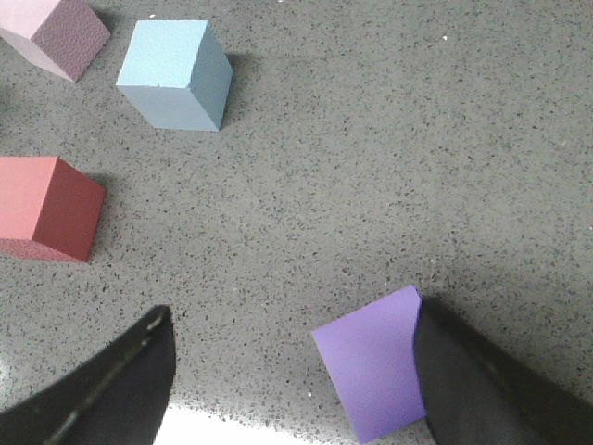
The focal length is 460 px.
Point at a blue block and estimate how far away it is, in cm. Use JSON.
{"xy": [176, 74], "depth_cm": 32.5}
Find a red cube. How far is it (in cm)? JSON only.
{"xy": [50, 203], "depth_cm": 31.8}
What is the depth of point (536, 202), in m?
0.309
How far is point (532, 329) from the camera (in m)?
0.282
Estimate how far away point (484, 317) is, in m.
0.290
